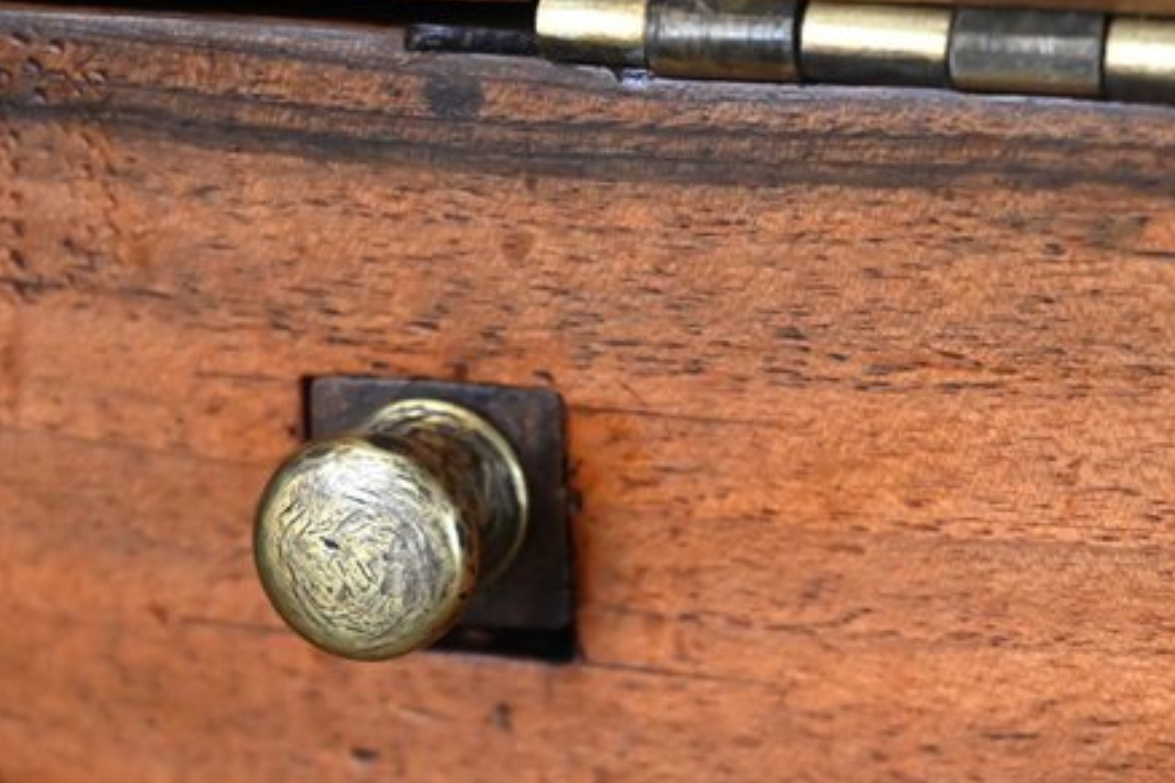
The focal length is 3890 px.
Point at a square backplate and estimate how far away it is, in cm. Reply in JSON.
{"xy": [548, 537], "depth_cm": 29.1}
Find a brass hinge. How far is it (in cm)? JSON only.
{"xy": [900, 44], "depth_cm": 26.2}
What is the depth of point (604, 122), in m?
0.276
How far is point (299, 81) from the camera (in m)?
0.282
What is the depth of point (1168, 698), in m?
0.279
